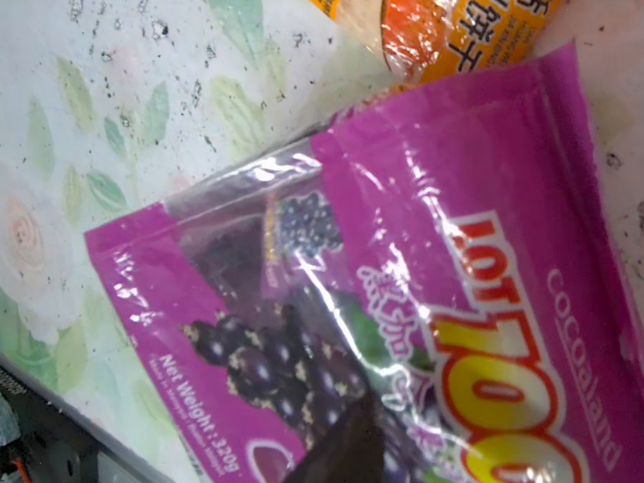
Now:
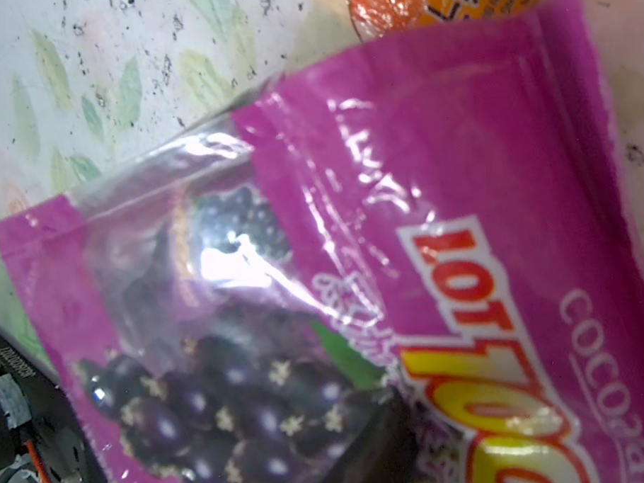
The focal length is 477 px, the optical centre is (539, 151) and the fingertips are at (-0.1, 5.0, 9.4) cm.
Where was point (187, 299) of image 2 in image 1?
[270, 280]
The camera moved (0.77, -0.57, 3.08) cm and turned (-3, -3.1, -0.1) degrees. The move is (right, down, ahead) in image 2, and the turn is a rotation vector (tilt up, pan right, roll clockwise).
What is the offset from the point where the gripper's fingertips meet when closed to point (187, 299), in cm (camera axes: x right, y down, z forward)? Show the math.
In image 1: (270, 280)
Lens distortion: small
With the camera's turn undone = (270, 280) rotated by (3, 3.1, 0.1) degrees = (306, 250)
Shift in x = 306 − 187 = 119 px
Pixels from centre = 306 − 539 = -233 px
Depth = (focal length × move right − pixels from centre × move ahead) ÷ shift = (477 × 0.77 − (-233) × 3.08) ÷ 119 = (367.29 − (-717.64)) ÷ 119 = 1084.93 ÷ 119 = 9.1 cm
Right of the camera ≈ -6.7 cm
Down from the camera ≈ 2.6 cm
From the fingertips = (right, down, depth) − fingertips = (-6.7, 2.6, 9.1) − (-0.1, 5.0, 9.4) = (-6.6, -2.4, -0.3) cm
Between the fingers? no
